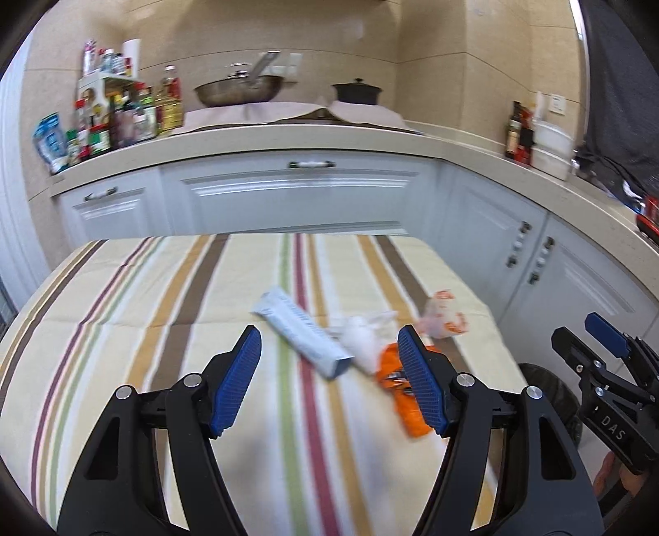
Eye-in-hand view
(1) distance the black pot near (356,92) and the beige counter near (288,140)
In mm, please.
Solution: roughly 416 mm
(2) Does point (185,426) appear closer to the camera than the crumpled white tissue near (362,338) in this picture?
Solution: Yes.
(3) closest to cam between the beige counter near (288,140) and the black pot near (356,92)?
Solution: The beige counter, by the look of it.
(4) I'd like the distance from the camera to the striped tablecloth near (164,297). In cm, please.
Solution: Somewhere near 27.8 cm.
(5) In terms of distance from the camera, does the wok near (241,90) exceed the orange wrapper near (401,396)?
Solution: Yes.
